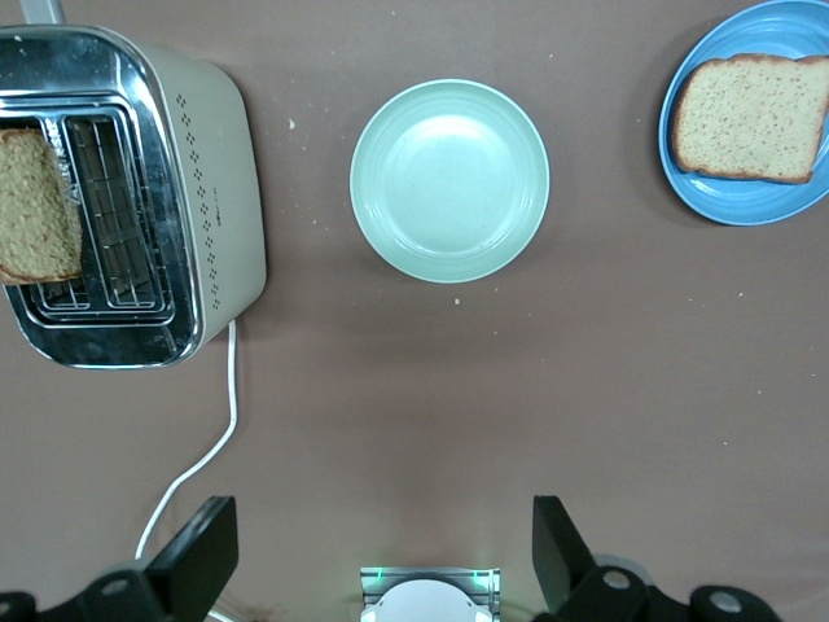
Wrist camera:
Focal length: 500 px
Projected onto the approach axis, the distance from the fingertips to the pale mint-green plate at (450, 167) comes to thirty-seven centimetres.
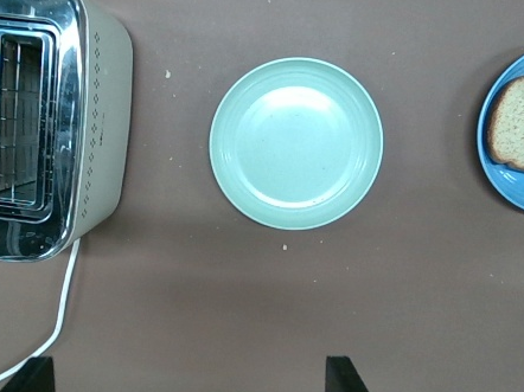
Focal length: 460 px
Projected onto the approach axis, the distance from the fingertips to the toaster at (44, 184) comes to twenty-three centimetres.
